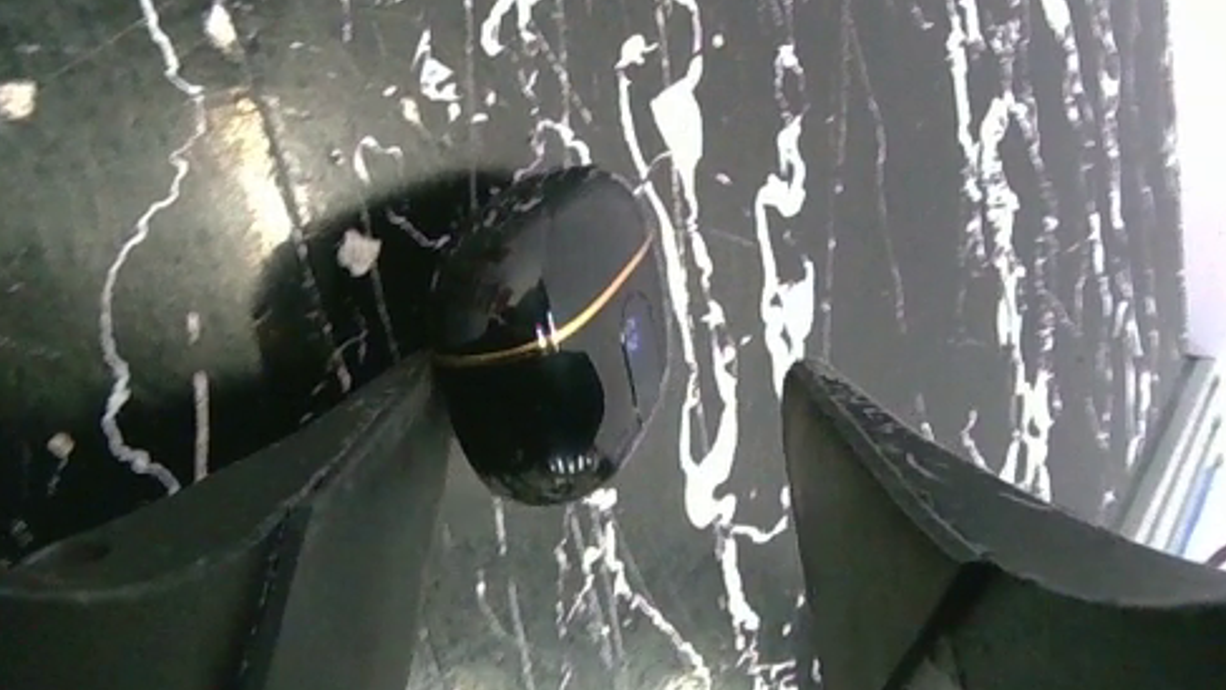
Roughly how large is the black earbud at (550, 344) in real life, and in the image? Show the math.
Actual size ≈ 4.7 cm
Edge pixels: (550, 175), (550, 502)
Size in pixels = 502 − 175 = 327 px
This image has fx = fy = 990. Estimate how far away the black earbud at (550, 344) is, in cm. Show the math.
Distance from the camera = focal length × actual size / size in pixels = 990 × 4.7 / 327 = 14.2 cm
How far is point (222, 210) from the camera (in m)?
0.128
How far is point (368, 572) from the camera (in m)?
0.104
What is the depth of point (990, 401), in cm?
33.5
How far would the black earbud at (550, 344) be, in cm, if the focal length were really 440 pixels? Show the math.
Distance from the camera = focal length × actual size / size in pixels = 440 × 4.7 / 327 = 6.3 cm
